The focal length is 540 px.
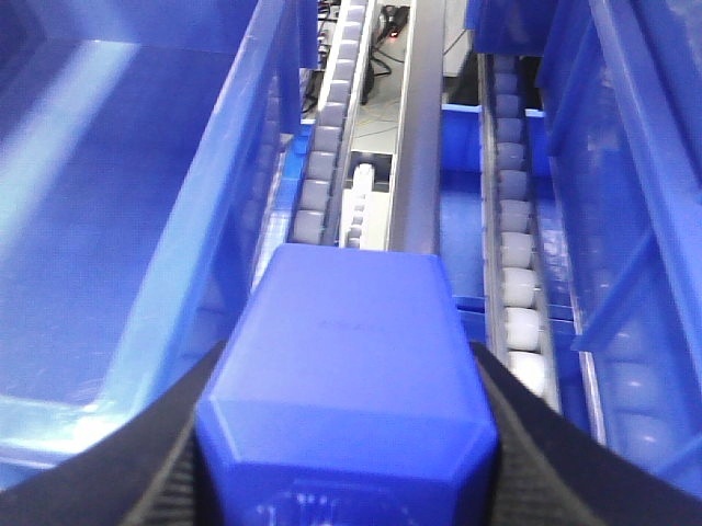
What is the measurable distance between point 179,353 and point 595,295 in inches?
11.05

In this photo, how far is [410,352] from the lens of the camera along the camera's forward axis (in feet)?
0.30

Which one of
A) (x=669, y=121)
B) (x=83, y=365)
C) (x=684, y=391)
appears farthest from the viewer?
(x=83, y=365)

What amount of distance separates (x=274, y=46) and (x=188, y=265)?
0.547 feet

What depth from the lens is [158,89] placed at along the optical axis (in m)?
0.55

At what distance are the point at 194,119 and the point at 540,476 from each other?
1.673 ft

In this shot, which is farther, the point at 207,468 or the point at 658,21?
the point at 658,21

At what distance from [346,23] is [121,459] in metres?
0.65

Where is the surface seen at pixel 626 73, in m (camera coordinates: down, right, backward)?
(-0.096, 0.155, -0.308)

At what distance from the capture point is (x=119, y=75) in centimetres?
56.1

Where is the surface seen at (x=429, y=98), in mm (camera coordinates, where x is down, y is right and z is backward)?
(-141, 75, -522)

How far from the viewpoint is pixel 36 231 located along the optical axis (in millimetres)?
434

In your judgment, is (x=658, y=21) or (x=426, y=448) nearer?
(x=426, y=448)

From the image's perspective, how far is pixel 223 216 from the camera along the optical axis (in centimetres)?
24.6

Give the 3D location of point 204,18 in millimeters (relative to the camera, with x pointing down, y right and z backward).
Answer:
(-232, -149, -559)

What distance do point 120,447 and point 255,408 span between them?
1.8 centimetres

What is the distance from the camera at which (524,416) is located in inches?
3.25

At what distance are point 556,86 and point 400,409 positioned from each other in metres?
0.49

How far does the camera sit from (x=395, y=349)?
3.66 inches

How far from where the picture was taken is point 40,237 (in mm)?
430

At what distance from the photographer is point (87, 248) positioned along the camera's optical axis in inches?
16.77

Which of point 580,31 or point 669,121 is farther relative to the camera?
point 580,31

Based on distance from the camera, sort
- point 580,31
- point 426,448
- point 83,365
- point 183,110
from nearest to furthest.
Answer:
point 426,448, point 83,365, point 580,31, point 183,110
